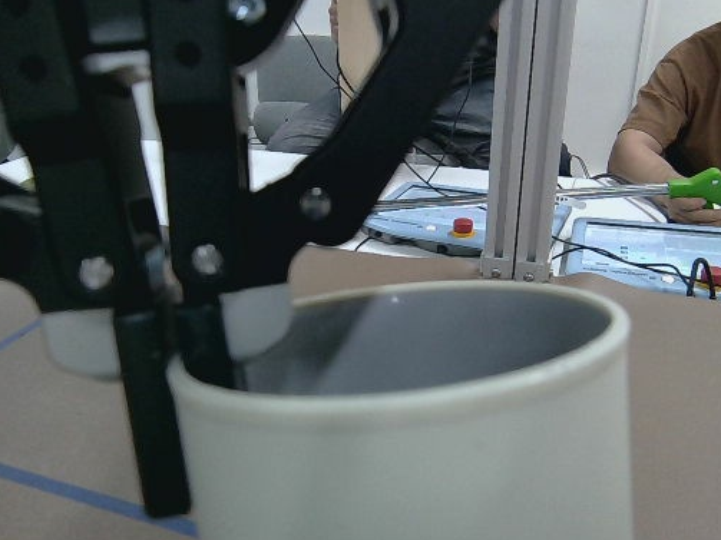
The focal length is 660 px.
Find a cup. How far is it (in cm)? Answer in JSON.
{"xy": [414, 500], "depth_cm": 10.9}
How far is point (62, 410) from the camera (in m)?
0.48
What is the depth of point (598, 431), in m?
0.12
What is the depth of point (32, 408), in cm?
48.5
